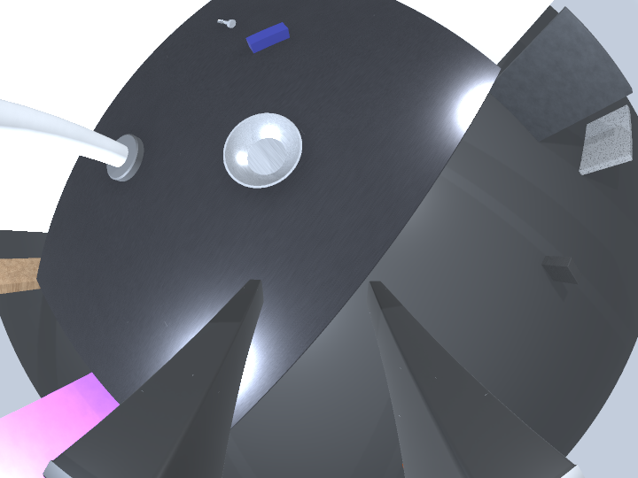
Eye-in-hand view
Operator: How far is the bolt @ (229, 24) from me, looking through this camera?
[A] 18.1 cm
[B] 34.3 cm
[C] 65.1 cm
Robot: B
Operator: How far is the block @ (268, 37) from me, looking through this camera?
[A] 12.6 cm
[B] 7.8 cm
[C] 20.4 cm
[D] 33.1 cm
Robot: D
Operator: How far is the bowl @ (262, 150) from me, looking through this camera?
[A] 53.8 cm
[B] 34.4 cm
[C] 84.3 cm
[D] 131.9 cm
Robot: B
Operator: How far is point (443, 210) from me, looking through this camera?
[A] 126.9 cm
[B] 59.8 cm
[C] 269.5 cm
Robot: A
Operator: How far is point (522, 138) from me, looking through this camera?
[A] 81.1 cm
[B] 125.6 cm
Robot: B
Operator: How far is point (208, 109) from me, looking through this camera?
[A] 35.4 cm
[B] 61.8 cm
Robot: A
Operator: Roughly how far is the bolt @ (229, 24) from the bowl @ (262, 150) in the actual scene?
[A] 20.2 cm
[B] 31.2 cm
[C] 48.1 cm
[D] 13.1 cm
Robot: B
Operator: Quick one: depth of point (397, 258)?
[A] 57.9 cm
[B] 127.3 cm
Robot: B
